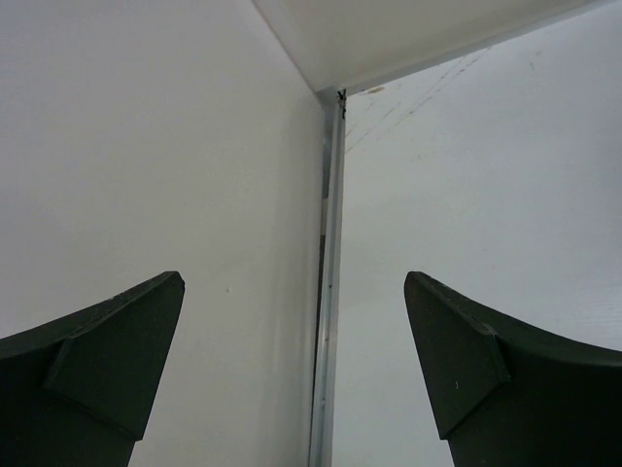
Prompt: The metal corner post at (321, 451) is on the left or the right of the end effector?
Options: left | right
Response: right

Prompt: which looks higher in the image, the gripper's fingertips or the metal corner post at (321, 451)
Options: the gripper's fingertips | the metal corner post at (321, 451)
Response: the gripper's fingertips

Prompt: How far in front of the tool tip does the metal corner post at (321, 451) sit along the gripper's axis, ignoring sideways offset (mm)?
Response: 15 mm.

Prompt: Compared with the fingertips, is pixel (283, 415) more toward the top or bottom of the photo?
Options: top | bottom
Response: bottom

